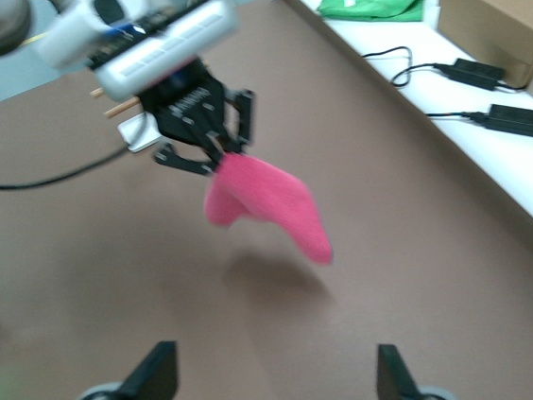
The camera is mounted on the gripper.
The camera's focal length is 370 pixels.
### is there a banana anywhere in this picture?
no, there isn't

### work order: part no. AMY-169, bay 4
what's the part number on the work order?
AMY-169

### Should the arm shift up or down, in the image from its camera, to be aimed at the point seen at (269, 207)?
Up

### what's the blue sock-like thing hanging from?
it's pink, and it's held by a robot gripper

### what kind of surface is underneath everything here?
it's a plain brown surface with a white strip along the upper right.

